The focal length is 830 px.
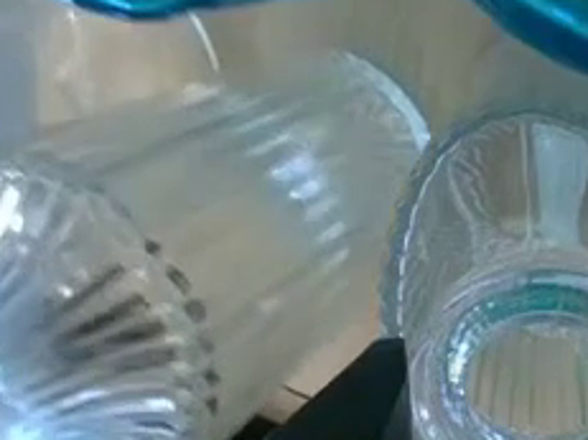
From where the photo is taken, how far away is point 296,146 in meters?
0.162

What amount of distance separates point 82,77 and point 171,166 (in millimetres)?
106

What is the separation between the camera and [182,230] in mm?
131

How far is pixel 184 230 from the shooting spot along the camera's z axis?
0.431 ft

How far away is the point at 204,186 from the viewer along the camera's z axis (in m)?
0.140

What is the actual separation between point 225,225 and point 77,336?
29 millimetres

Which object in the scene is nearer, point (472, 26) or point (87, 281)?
point (87, 281)

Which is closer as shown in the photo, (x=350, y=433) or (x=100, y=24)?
(x=350, y=433)

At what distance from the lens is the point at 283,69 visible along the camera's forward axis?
7.48 inches

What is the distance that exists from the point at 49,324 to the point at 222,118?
52mm

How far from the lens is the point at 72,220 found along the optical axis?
0.124 m

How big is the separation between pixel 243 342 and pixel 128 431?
21 mm

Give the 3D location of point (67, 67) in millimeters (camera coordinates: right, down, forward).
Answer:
(-58, -40, 236)

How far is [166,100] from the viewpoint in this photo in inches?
6.31

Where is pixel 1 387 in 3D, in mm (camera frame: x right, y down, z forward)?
(-38, 23, 122)

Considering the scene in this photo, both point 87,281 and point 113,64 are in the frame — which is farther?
point 113,64

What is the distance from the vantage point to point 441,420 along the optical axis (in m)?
0.104

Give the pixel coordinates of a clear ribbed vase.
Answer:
(535,359)
